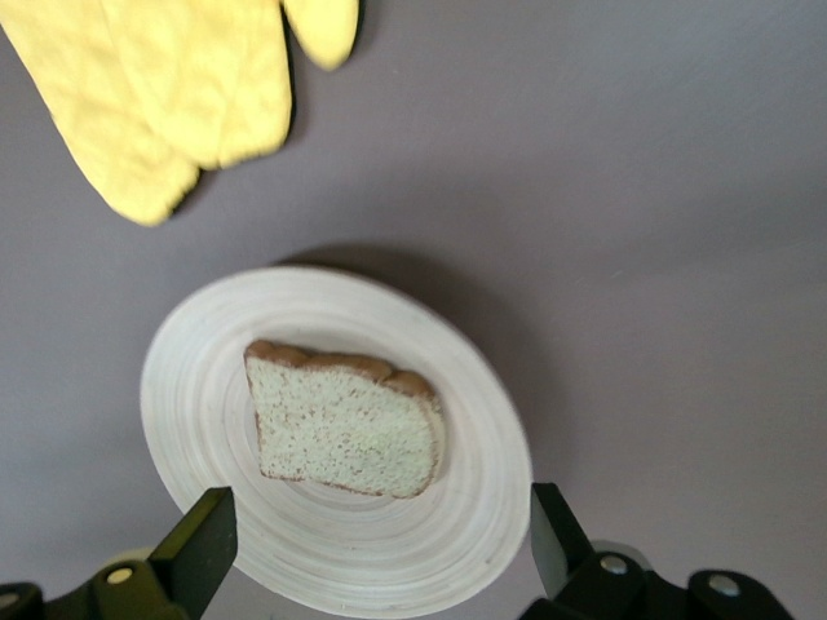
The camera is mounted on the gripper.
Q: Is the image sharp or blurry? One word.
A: Blurry
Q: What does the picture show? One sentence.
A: A slice of bread sits on a round whitish plate between two black gripper fingers on a grey surface, with a yellow quilted mitt-like item at the top left.
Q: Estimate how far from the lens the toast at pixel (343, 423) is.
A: 356 mm
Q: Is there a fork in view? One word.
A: No
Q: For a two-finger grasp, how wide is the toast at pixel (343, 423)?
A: 136 mm
